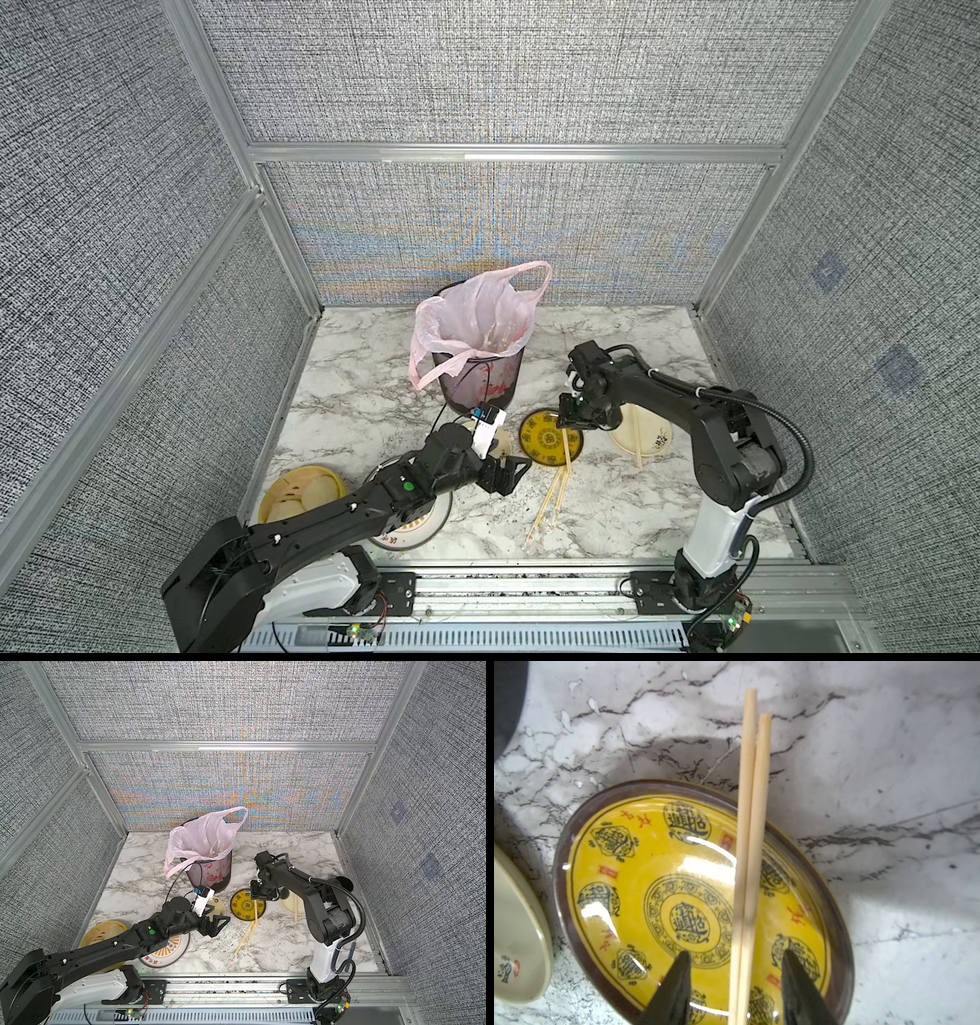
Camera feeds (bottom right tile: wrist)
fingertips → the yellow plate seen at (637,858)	7.1 centimeters.
